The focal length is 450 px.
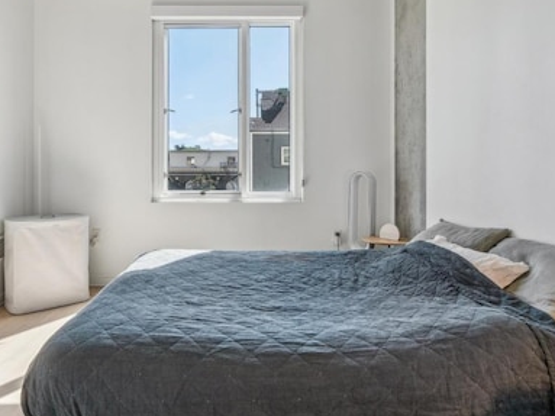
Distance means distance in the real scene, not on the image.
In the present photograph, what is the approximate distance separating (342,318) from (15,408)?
4.79 feet

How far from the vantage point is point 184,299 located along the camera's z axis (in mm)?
1732

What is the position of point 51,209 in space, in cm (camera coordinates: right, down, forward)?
(-199, 1, 379)

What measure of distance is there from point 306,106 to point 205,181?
112 centimetres

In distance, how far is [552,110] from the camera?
1.99m

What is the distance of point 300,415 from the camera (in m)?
1.29

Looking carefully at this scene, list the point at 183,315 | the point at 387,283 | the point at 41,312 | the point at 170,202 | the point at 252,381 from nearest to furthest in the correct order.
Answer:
the point at 252,381 < the point at 183,315 < the point at 387,283 < the point at 41,312 < the point at 170,202

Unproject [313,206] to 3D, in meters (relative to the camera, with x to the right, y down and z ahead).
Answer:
(0.30, -0.02, 3.98)

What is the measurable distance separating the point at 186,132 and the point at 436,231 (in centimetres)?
231

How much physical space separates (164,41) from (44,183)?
5.38 feet

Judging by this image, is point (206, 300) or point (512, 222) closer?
point (206, 300)

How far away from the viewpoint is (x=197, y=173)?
13.1 feet

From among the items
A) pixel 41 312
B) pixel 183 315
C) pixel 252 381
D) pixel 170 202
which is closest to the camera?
pixel 252 381

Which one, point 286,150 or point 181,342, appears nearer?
point 181,342

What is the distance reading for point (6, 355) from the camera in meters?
2.42

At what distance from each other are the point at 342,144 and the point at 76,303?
8.35ft

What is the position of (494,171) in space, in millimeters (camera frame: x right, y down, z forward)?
(1114, -195, 2429)

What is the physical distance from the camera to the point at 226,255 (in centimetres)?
251

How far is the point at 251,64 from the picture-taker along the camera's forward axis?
394cm

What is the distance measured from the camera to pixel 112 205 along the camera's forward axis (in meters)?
3.82

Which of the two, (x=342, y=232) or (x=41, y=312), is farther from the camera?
(x=342, y=232)

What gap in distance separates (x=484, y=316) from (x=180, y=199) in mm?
2875

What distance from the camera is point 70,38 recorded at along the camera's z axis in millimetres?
3688
